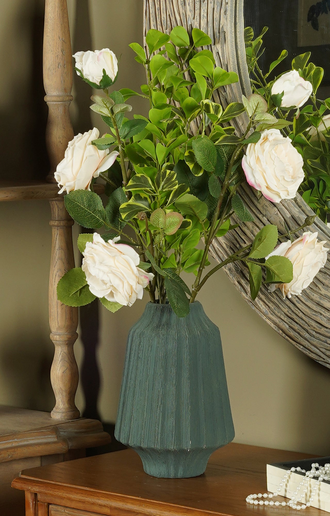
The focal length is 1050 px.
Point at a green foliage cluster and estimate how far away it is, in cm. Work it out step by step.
Position in the image: (176, 172)
Edges: (176, 313), (180, 26)
Apparent size = sqrt((180 - 176)**2 + (313 - 26)**2) = 287 px
True size ~ 44.1 cm
Distance from the camera = focal length * true size / apparent size = 1050 * 44.1 / 287 = 161.3 cm
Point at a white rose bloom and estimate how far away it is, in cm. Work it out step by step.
Position in the image: (273, 166)
Edges: (262, 131), (285, 198)
Apparent size = sqrt((285 - 262)**2 + (198 - 131)**2) = 71 px
True size ~ 10.2 cm
Distance from the camera = focal length * true size / apparent size = 1050 * 10.2 / 71 = 150.8 cm
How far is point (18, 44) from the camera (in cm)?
208.3
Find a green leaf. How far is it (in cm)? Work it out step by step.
Position in the image: (115, 208)
Edges: (114, 227), (117, 188)
Apparent size = sqrt((117 - 114)**2 + (227 - 188)**2) = 39 px
True size ~ 6.0 cm
Distance from the camera = focal length * true size / apparent size = 1050 * 6.0 / 39 = 161.5 cm
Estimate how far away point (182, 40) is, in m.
1.721
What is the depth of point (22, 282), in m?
2.184
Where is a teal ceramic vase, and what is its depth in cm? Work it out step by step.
Position in the image: (174, 391)
Edges: (168, 305), (174, 476)
Apparent size = sqrt((174 - 168)**2 + (476 - 305)**2) = 171 px
True size ~ 26.3 cm
Distance from the camera = focal length * true size / apparent size = 1050 * 26.3 / 171 = 161.5 cm
